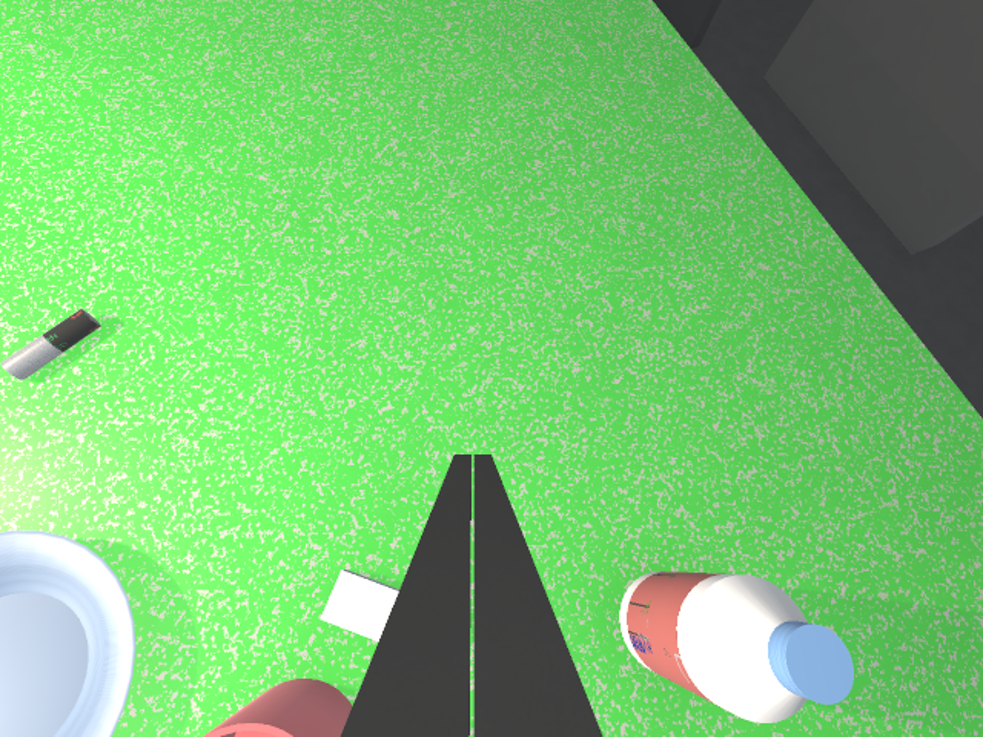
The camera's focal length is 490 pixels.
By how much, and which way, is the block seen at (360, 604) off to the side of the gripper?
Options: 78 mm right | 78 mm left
78 mm left
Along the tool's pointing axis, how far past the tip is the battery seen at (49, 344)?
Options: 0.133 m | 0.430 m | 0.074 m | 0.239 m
0.239 m
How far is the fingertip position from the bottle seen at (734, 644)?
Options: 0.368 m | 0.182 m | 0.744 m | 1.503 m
0.182 m
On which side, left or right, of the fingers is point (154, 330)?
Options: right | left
left
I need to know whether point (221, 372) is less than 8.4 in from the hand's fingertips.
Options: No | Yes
No
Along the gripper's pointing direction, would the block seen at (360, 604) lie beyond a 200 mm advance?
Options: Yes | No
No
